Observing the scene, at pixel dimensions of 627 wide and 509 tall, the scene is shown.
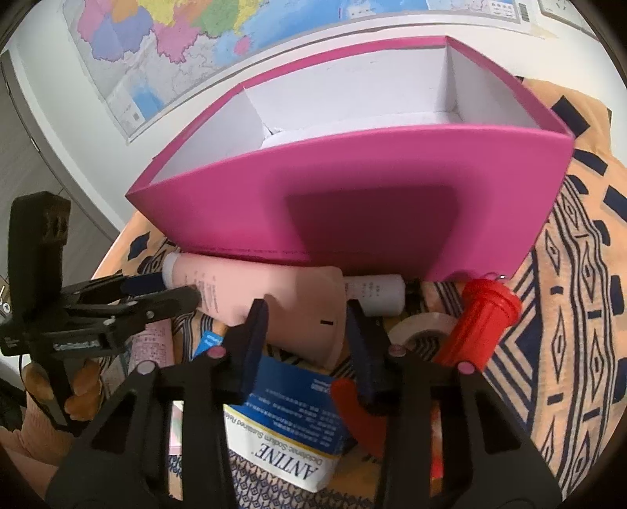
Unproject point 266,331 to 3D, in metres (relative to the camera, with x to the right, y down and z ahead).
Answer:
(-0.018, 0.040, 0.107)

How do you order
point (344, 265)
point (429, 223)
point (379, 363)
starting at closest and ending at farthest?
point (379, 363) → point (429, 223) → point (344, 265)

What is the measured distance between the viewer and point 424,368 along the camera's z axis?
0.065 metres

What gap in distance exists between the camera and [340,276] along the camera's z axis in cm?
12.3

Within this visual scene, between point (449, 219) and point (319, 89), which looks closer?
point (449, 219)

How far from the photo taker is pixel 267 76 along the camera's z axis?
0.268 m

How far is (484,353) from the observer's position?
7.4cm

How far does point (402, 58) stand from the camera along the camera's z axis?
0.647ft

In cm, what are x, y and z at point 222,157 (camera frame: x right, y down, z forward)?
(-10.3, -11.1, 27.8)

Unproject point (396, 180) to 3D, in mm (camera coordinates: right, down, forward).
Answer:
(34, -24, 83)

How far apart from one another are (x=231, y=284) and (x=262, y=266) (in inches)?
0.94

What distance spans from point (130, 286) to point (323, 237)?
0.180 meters

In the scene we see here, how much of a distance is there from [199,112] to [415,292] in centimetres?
48.3

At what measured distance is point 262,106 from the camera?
0.312 meters

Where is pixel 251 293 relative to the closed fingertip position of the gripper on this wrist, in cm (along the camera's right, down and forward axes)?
(-3.2, -0.9, 0.8)

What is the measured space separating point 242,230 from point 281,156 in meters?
0.070

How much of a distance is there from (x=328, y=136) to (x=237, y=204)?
6.6cm

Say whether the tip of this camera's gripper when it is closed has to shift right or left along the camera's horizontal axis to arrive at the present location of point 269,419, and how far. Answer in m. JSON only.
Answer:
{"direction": "left", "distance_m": 0.018}

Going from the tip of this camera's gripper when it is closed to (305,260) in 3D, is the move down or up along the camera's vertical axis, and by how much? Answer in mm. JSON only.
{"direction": "up", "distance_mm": 27}

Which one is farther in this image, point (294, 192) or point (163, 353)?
point (163, 353)

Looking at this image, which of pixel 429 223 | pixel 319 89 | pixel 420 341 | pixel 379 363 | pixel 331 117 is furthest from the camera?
pixel 331 117

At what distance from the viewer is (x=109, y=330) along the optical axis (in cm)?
8.9

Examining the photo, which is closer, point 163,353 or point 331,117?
point 163,353

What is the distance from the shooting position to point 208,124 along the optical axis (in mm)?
249

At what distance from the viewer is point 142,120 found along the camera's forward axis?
45.3 centimetres

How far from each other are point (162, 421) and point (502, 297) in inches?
5.42

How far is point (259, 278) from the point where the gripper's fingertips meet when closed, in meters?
0.034
